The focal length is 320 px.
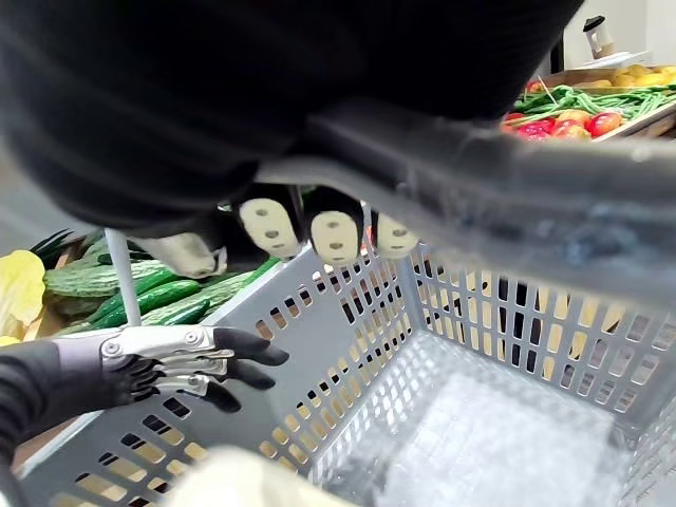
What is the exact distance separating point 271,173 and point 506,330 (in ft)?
0.938

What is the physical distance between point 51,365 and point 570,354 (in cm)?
37.8

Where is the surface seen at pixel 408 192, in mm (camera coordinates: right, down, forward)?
(15, -14, 62)

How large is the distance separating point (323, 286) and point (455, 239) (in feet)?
0.761

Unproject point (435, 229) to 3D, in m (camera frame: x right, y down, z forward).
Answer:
(0.021, -0.007, 0.063)

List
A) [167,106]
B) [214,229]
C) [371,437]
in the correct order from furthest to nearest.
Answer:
1. [371,437]
2. [214,229]
3. [167,106]

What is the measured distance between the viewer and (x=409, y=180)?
6.1cm

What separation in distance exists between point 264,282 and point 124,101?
0.678ft

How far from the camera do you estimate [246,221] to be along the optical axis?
0.283 ft

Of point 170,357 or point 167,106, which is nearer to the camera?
point 167,106

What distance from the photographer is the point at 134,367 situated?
21.2cm

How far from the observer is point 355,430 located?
12.69 inches

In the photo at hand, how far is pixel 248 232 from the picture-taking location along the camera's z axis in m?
0.092

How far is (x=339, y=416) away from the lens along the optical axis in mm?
321

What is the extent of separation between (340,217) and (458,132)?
3.5cm

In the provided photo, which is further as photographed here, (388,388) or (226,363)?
(388,388)

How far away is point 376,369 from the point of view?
0.357 metres

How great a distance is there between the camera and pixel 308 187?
0.081m

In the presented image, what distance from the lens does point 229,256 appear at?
0.319ft

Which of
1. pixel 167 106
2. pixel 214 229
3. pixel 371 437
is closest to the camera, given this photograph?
pixel 167 106

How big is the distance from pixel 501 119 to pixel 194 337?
224mm

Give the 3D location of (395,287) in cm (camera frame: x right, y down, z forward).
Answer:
(7.6, 2.5, 37.0)
